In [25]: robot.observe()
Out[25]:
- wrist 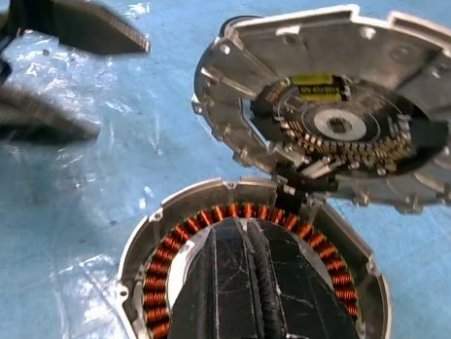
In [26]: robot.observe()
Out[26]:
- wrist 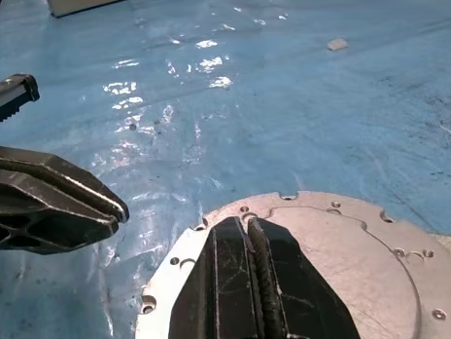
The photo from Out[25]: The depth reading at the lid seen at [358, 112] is 11.3 cm.
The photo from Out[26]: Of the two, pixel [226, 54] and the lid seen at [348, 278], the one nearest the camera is the lid seen at [348, 278].
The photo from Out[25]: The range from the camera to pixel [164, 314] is 13.0 cm.
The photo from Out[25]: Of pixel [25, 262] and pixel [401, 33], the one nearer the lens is pixel [401, 33].
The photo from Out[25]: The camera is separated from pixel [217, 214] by 15.9 cm.
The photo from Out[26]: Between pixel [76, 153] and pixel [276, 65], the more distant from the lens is pixel [276, 65].
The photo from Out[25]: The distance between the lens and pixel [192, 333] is 6.1 cm.
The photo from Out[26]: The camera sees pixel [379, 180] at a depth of 20.7 cm.
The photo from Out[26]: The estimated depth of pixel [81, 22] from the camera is 53.2 cm.
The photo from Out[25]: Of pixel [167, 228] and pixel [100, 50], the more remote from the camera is pixel [100, 50].
